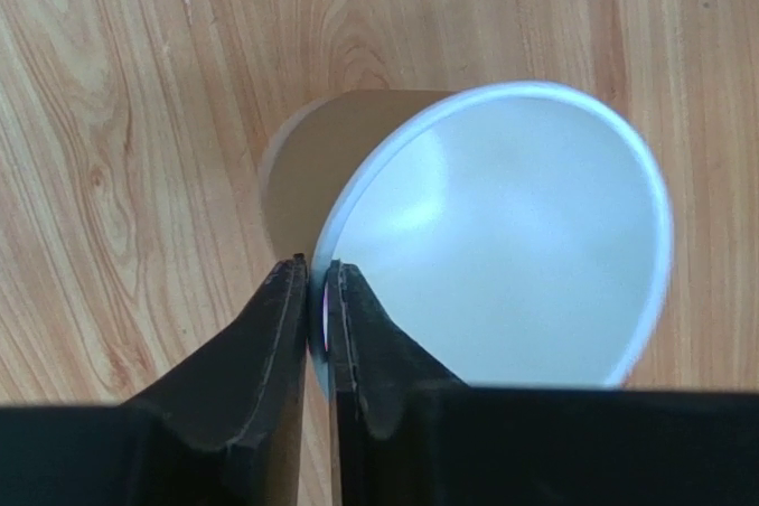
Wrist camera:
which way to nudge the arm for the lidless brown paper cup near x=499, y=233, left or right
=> right
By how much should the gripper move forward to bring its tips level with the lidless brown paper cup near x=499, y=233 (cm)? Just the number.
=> 3.1
